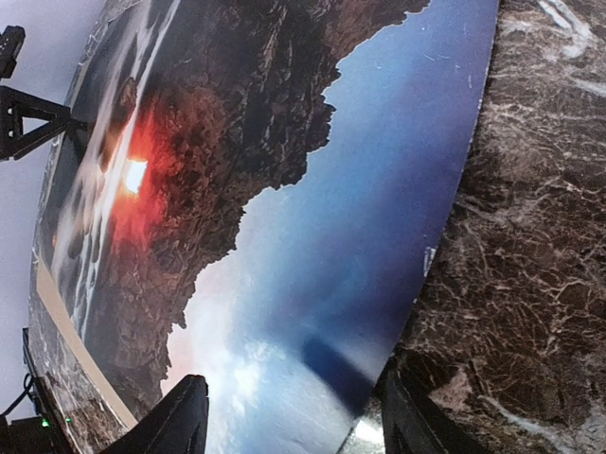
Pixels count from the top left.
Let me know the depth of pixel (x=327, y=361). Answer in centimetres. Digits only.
10.9

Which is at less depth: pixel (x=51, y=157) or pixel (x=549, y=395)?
pixel (x=549, y=395)

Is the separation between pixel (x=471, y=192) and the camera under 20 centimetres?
yep

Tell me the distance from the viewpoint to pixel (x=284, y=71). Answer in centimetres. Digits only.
13.0

